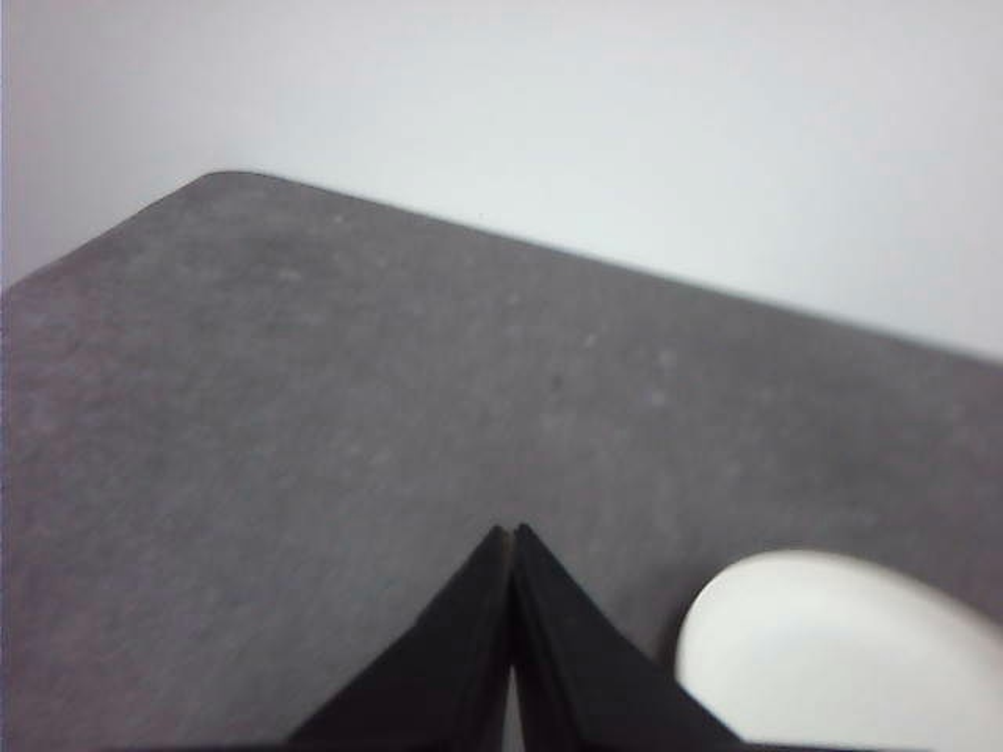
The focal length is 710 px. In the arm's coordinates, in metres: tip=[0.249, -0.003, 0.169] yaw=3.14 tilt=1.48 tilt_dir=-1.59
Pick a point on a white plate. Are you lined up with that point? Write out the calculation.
White plate: at (831, 660)
Going straight down, the gripper lands: below the picture
Offset right in the picture ≈ 0.186 m
Offset up in the picture ≈ 0.145 m
Picture right, in the arm's axes = (cos(yaw), sin(yaw)) = (cos(3.14), sin(3.14)) = (-1.000, 0.002)
Picture up, in the arm's axes = (-sin(yaw), cos(yaw)) = (-0.002, -1.000)
Move = offset right × picture right + offset up × picture up = 0.186 × (-1.000, 0.002) + 0.145 × (-0.002, -1.000) = (-0.186, -0.145) m
New position = tip + move = (0.249, -0.003) + (-0.186, -0.145) = (0.063, -0.148) m
Distance to move = √((-0.186)² + (-0.145)²) = 0.236 m
Lined up (within 0.02 m)? 0.236 ≥ 0.02, so no
